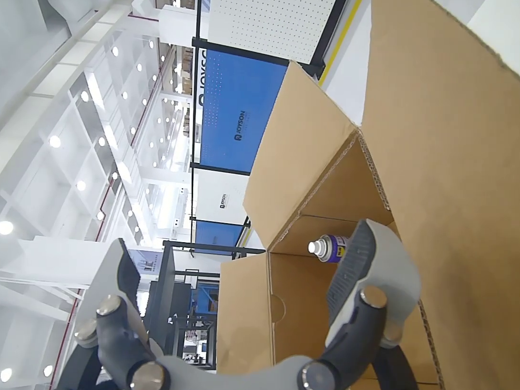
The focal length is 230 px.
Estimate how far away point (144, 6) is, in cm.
434.2
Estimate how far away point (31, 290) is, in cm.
356.8
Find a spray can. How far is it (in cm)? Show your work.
Pixel: (324, 249)
Edges: (326, 262), (329, 234)
Size in the image = √((329 − 326)² + (262 − 234)²) = 28 px
Real size ≈ 4.2 cm
Distance from the camera = focal length × real size / size in the image = 230 × 4.2 / 28 = 34.5 cm
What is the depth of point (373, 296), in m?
0.07
